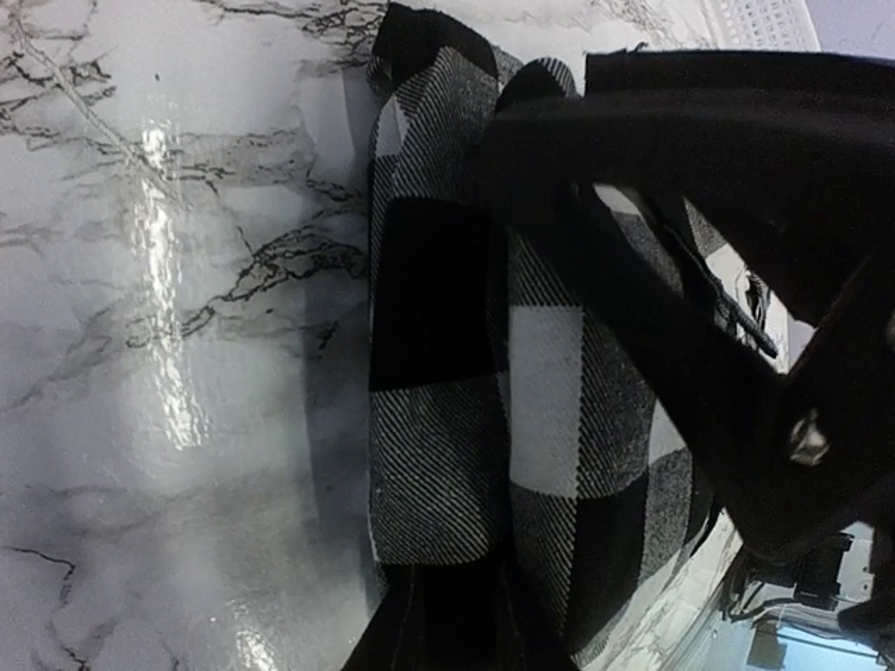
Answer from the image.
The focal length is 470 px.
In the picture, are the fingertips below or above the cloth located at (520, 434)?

In the picture, the fingertips are below the cloth located at (520, 434).

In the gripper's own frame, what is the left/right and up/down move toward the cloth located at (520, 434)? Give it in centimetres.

Correction is 1 centimeter right and 4 centimeters up.

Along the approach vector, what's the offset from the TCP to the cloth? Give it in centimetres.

Approx. 1 centimeter.

